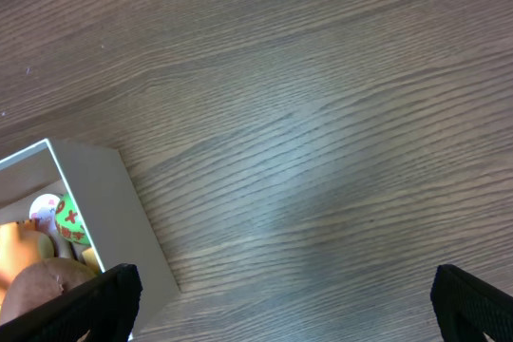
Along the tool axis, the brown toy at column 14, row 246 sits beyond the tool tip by 0.170 metres.
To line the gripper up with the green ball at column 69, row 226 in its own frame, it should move 0.207 metres left and 0.102 metres down.
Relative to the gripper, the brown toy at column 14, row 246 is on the left.
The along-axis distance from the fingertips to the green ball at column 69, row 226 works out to 0.174 metres.
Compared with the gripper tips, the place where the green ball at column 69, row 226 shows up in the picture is higher.
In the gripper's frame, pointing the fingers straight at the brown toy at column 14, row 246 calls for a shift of 0.266 metres left and 0.124 metres down.
